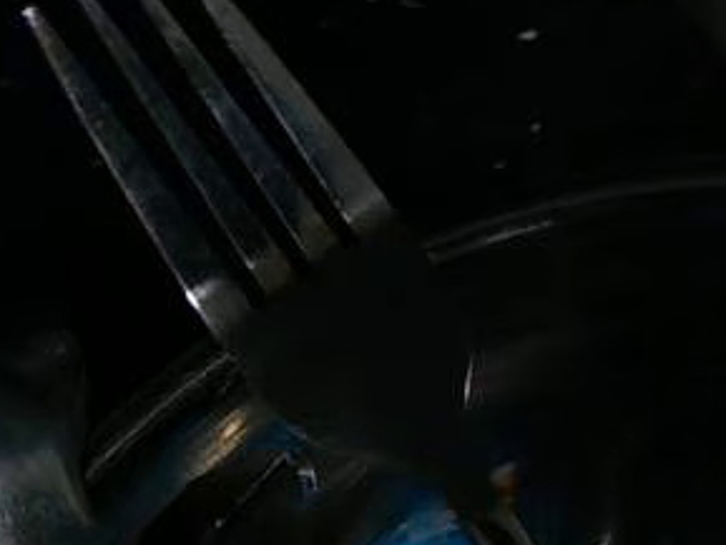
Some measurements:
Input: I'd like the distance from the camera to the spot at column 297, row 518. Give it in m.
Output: 0.103 metres
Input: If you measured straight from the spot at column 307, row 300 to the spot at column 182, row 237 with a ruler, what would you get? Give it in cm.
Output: 1.4 centimetres
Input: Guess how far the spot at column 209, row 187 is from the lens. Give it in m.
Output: 0.107 metres
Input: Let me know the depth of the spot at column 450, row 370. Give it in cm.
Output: 9.8 centimetres
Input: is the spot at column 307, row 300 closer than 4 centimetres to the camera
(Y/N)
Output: N
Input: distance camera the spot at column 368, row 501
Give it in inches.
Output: 4.2 inches
